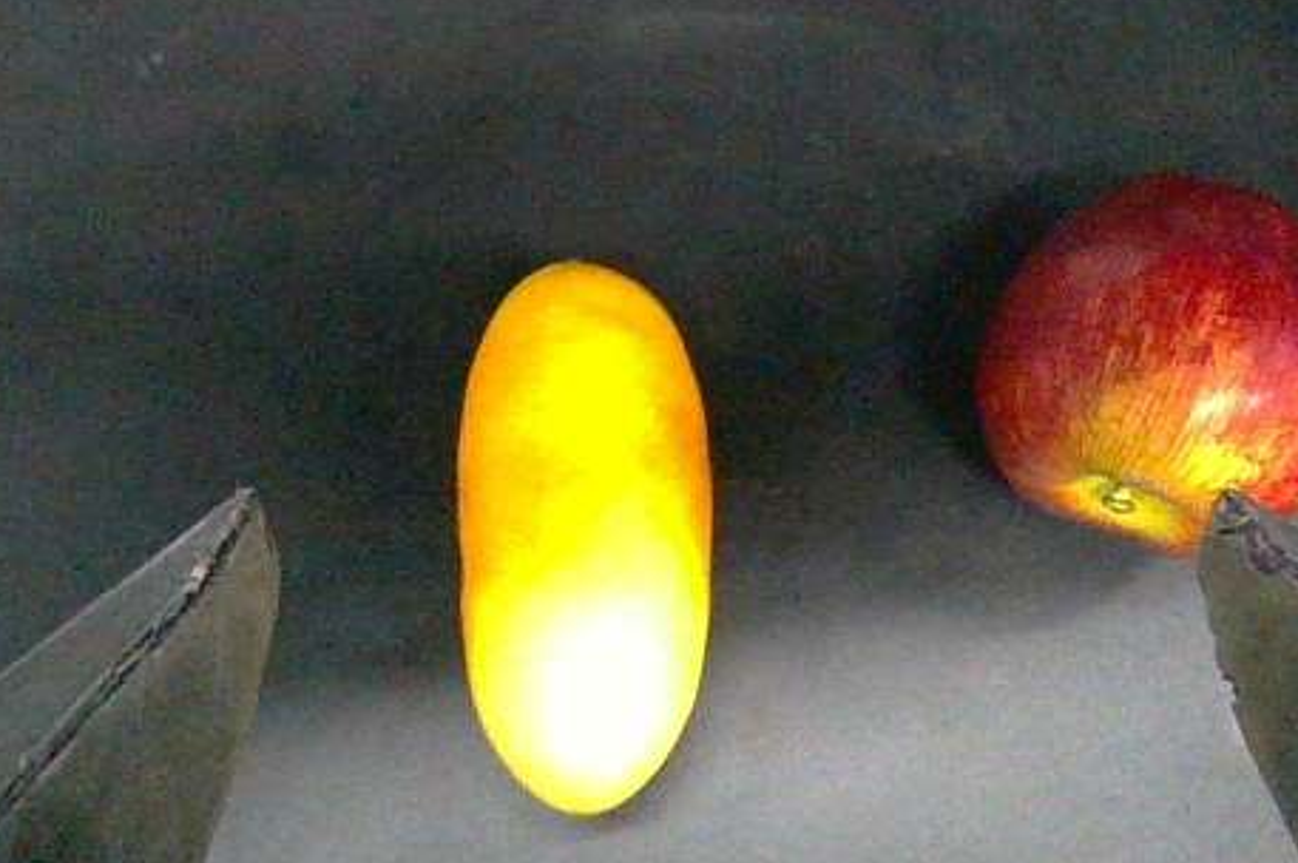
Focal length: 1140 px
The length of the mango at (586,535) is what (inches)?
Around 5in, longest side.
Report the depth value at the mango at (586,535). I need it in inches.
That's 9in.
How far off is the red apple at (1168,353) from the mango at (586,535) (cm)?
About 12cm apart.
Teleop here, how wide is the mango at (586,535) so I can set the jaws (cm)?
Roughly 5cm.
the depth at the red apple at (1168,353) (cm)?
The red apple at (1168,353) sits about 22cm away.
